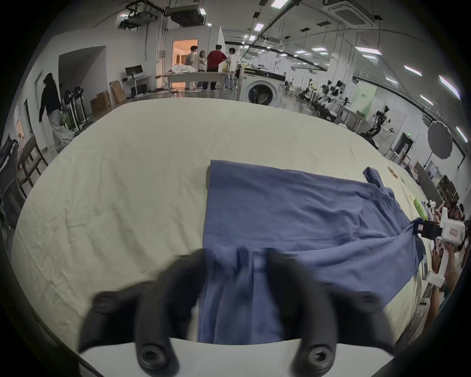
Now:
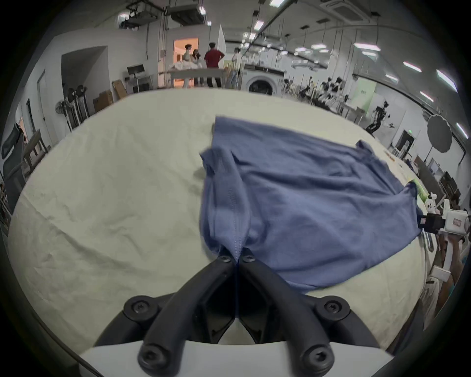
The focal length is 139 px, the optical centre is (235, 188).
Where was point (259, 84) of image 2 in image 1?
[259, 88]
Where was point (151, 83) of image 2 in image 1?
[149, 84]
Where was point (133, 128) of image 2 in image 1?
[117, 168]
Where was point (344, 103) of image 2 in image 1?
[344, 107]
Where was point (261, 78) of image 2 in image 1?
[261, 83]
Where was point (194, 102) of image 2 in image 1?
[187, 124]
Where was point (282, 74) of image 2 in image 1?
[283, 78]
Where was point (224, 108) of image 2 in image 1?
[221, 134]
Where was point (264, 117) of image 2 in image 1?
[266, 148]
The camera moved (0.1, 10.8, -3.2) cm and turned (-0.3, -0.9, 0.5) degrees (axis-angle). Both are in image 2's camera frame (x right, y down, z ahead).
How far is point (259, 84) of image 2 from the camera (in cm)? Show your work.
Match in image 1: (259, 88)
Lens distortion: too large to triangulate
Estimated depth ≈ 163.5 cm
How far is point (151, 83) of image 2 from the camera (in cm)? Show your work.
Match in image 1: (149, 84)
Lens distortion: too large to triangulate
Estimated depth ≈ 404.4 cm
